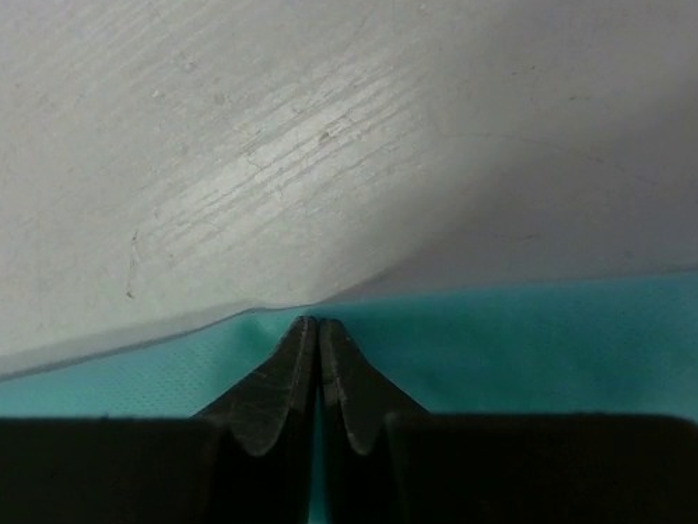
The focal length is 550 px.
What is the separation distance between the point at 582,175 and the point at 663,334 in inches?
1.62

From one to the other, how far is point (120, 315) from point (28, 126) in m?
0.06

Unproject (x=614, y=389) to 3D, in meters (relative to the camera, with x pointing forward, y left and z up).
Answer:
(0.137, -0.064, -0.031)

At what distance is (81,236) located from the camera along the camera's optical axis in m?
0.16

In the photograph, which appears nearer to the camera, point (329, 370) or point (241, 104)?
point (329, 370)

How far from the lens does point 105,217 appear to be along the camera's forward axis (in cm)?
15.5

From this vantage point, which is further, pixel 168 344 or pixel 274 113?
pixel 168 344

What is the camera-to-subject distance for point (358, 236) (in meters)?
0.14

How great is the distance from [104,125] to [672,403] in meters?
0.16

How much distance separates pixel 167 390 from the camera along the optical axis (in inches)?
6.47

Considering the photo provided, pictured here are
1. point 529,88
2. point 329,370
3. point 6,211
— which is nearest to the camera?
point 329,370

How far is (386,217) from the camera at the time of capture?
0.14 m

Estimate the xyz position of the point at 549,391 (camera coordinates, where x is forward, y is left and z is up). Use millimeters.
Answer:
(141, -50, -33)

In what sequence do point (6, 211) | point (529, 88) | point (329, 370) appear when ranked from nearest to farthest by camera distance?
point (329, 370)
point (529, 88)
point (6, 211)

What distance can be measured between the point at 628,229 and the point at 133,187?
12.8 cm

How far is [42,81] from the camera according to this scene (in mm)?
147

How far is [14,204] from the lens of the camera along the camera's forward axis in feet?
0.52

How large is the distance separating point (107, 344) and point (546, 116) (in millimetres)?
139

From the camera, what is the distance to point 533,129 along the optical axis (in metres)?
0.13

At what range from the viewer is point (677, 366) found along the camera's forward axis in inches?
5.18

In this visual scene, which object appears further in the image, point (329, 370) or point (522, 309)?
point (522, 309)

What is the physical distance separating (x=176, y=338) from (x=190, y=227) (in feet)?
0.11

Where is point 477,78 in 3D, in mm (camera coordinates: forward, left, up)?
(128, -30, 43)
